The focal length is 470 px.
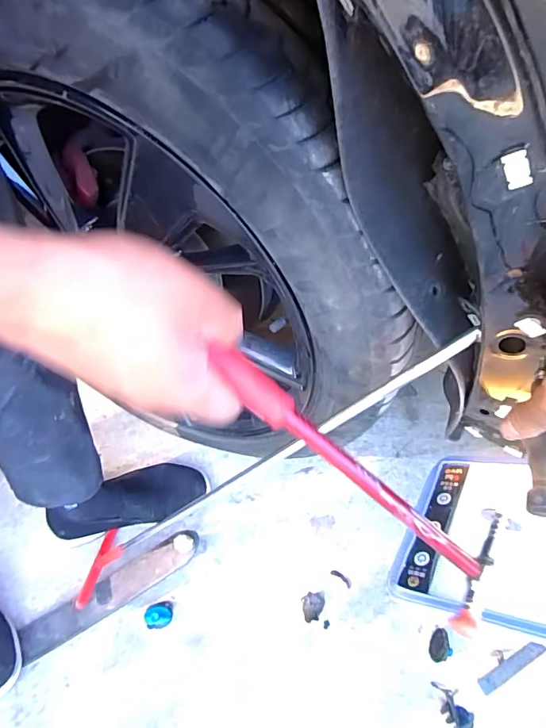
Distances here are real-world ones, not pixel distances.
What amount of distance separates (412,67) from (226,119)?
5.54 inches

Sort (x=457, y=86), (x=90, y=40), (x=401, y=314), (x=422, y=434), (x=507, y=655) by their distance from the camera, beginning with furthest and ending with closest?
(x=422, y=434), (x=507, y=655), (x=401, y=314), (x=90, y=40), (x=457, y=86)

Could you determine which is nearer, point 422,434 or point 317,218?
point 317,218

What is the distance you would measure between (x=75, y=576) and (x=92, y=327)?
0.691 meters

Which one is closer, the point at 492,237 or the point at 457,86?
the point at 457,86

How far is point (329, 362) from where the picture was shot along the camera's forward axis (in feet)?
1.570

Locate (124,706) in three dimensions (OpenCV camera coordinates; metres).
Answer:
(-0.210, 0.487, 0.664)

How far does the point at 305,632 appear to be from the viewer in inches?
27.99

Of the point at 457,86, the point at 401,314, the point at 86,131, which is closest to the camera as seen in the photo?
the point at 457,86

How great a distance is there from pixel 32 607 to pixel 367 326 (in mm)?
675

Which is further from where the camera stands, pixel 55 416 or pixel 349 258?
pixel 55 416

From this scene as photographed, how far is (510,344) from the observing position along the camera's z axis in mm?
378

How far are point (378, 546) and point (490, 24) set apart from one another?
731 mm

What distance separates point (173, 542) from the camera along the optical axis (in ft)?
2.281

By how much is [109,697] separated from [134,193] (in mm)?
688

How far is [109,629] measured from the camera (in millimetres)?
702

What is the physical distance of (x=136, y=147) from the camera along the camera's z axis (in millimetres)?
390

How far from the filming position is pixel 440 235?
15.37 inches

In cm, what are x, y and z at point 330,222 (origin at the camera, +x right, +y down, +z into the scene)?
(4.5, -11.1, 36.6)

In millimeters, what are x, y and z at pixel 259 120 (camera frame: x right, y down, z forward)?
(-10, -174, 333)

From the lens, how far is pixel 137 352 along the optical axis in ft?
0.670

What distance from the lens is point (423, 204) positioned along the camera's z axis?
0.376m

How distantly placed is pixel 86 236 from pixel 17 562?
2.486 ft
